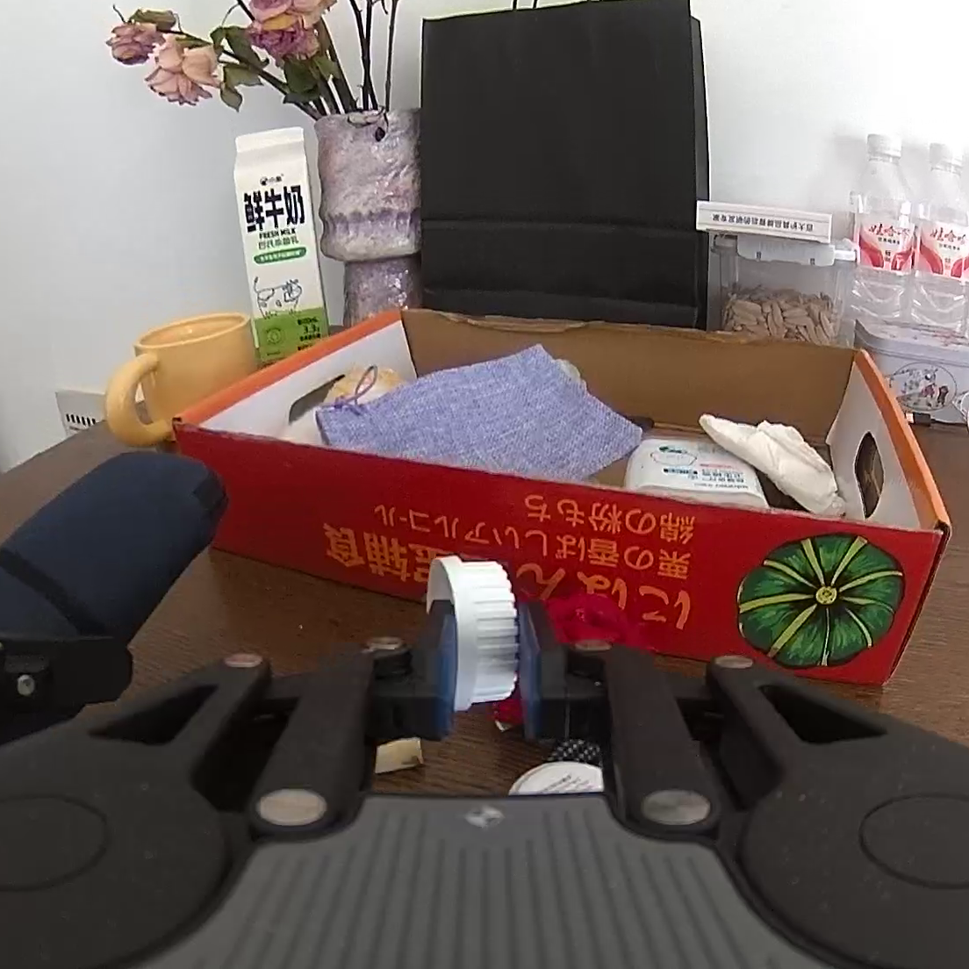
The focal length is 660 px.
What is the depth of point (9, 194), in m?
1.009
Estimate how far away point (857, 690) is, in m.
0.207
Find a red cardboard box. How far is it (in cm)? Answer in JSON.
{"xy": [824, 598], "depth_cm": 19.8}
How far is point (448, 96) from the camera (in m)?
0.521
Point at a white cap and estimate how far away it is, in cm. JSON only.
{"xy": [477, 590], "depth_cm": 13.0}
